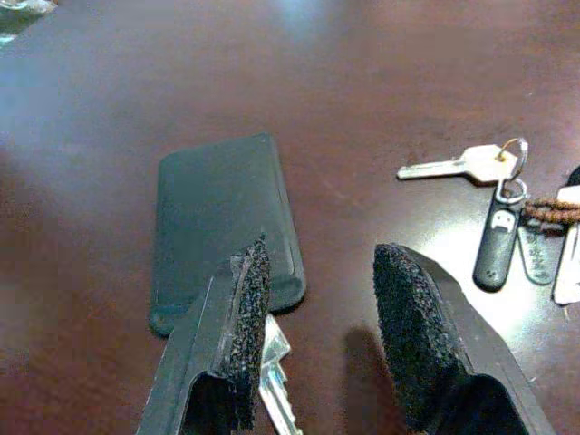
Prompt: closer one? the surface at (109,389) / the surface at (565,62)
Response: surface at (109,389)

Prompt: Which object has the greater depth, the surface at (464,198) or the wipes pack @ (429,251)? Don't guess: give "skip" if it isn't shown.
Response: skip

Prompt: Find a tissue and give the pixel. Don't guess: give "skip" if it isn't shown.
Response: skip

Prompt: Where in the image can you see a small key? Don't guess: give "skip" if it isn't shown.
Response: (275,372)

